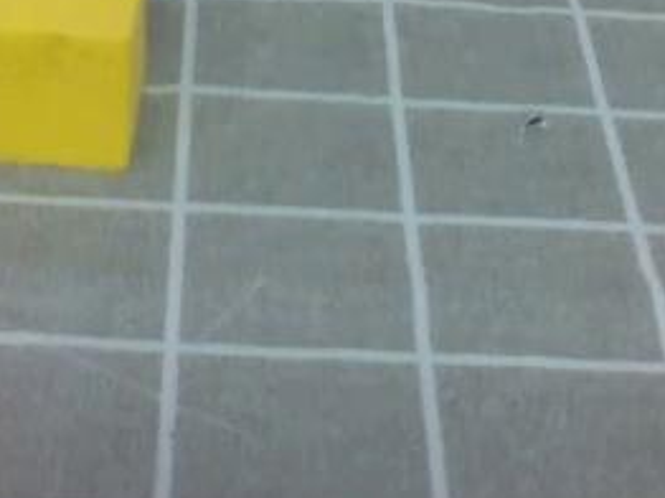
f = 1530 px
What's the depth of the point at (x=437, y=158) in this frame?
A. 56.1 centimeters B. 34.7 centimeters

B

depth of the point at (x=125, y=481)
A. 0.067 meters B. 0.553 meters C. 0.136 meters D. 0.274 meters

D

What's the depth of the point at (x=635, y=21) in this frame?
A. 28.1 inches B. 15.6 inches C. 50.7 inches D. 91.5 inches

B

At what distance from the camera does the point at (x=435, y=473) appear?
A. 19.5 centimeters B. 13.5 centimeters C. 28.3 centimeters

C

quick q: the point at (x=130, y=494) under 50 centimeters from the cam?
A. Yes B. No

A

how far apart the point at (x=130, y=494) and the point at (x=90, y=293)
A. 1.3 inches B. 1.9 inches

B

